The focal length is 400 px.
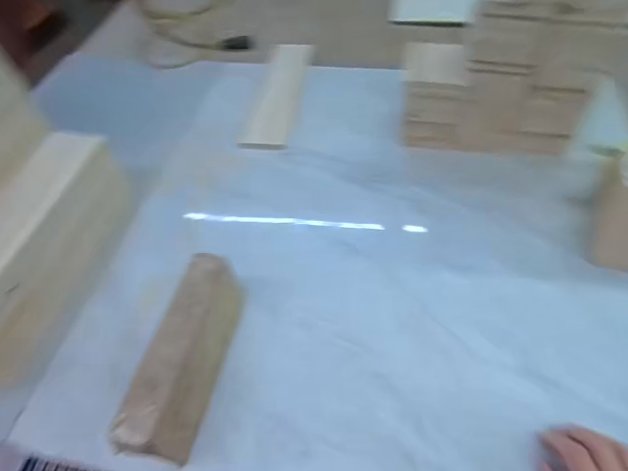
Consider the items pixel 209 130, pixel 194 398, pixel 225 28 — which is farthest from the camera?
pixel 225 28

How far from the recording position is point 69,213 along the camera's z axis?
54.8cm

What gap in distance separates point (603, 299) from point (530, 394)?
0.158 meters

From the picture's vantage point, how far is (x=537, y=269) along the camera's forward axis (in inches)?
21.15

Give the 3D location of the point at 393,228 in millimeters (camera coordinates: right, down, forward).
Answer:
(118, -11, 593)

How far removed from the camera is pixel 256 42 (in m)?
1.011

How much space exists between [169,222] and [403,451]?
1.590ft

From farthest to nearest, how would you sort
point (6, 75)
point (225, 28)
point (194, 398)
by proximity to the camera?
point (225, 28), point (6, 75), point (194, 398)

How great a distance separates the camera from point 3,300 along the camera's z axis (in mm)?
476

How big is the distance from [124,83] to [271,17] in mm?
635

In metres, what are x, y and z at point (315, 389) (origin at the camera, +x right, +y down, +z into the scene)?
(0.002, 0.181, 0.473)

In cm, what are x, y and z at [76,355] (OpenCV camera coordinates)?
(-30.9, 15.6, 52.4)

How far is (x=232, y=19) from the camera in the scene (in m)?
1.162

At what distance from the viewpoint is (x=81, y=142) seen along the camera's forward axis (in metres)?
0.573

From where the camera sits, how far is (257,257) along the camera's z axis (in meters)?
0.583

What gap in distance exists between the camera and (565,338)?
48.8 cm

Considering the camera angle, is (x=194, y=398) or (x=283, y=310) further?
(x=283, y=310)

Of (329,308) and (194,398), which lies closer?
(194,398)

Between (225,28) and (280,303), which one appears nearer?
(280,303)

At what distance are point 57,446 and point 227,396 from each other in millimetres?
204

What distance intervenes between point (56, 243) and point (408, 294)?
0.473 meters

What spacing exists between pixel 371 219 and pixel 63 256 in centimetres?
43.2

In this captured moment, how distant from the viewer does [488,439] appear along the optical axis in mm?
432
